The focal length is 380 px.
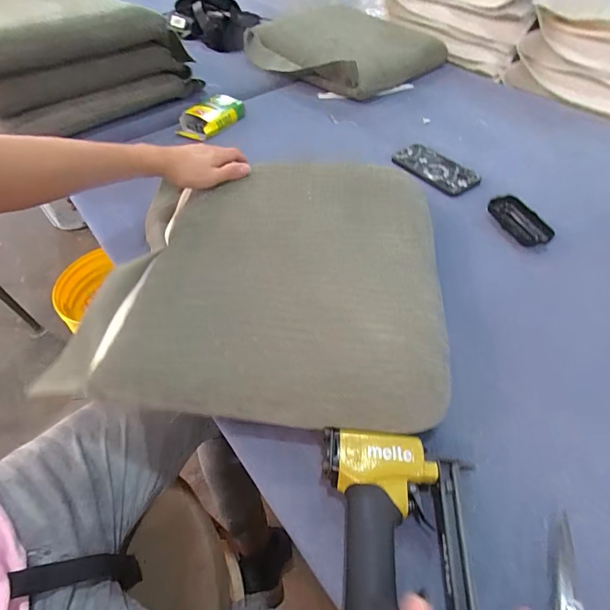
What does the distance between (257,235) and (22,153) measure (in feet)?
0.93

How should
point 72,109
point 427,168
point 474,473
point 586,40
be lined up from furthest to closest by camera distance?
1. point 586,40
2. point 72,109
3. point 427,168
4. point 474,473

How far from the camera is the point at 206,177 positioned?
1.889 feet

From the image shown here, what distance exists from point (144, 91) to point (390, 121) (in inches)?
22.38

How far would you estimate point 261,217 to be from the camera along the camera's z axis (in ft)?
1.75

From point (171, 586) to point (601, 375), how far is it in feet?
1.91

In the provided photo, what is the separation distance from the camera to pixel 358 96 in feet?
2.94

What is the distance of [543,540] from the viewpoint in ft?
1.14

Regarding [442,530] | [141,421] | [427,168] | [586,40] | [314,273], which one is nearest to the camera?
[442,530]

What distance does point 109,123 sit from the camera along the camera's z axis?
0.83 meters

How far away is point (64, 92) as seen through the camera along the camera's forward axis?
762 millimetres

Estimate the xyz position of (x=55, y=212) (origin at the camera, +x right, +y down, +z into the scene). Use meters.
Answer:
(-1.200, -0.443, 1.820)

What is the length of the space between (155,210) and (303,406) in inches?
17.44

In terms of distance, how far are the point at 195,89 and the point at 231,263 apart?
66.7 cm

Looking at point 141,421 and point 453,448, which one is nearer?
point 453,448

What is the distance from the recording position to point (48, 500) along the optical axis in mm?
422

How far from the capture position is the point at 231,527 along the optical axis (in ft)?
2.43

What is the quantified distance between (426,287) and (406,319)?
6.3 cm

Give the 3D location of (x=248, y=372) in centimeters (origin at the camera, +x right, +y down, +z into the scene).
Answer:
(-5.6, 6.6, 37.3)

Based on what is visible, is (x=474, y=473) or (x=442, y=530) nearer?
(x=442, y=530)

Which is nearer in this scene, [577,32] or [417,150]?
[417,150]

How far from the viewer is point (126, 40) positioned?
0.78 m

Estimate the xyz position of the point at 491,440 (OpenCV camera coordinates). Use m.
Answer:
(0.196, 0.143, 0.399)
